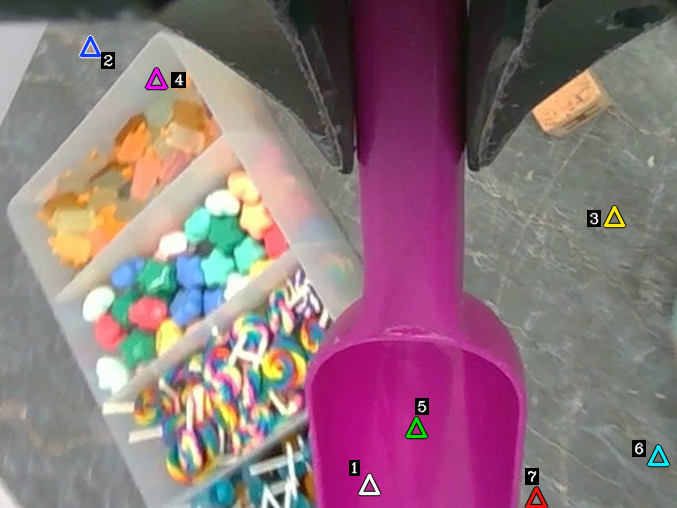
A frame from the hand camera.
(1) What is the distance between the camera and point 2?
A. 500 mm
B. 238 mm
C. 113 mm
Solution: A
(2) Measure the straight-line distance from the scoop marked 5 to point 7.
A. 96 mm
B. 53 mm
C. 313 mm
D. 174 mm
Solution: D
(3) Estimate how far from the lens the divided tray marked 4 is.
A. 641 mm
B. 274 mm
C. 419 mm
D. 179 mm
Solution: C
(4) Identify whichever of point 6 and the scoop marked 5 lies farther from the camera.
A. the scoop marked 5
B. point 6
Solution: B
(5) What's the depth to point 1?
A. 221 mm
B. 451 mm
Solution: A
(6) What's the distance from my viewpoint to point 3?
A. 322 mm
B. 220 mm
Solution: A
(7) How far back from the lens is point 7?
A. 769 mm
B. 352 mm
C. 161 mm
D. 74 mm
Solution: B
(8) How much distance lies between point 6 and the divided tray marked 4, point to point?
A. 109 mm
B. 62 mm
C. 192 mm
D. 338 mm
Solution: D
